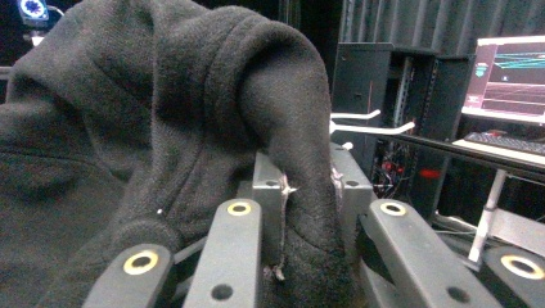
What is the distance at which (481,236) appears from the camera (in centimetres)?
145.9

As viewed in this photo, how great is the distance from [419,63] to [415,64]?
0.024 m

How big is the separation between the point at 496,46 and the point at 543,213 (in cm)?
91.9

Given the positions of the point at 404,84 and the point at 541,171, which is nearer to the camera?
the point at 541,171

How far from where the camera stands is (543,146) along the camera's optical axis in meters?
1.129

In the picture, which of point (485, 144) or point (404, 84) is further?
point (404, 84)

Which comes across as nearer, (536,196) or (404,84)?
(536,196)

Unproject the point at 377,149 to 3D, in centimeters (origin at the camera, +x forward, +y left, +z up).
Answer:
(192.6, -72.6, 2.9)

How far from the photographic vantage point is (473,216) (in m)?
1.789

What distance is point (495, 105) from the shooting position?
1.308 metres

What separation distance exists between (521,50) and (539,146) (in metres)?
0.428

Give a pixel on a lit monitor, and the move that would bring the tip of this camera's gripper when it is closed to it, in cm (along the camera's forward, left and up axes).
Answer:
[508, 77], offset (114.2, -106.0, 35.1)

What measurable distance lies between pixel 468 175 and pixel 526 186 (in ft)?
0.980

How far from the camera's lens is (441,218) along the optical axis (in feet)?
6.102

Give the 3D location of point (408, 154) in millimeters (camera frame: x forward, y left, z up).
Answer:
(1928, -942, -7)

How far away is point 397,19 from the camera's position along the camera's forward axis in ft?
6.178

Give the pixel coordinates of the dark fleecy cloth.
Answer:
[193,116]

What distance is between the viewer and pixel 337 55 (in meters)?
1.736

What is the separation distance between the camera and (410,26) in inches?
72.23
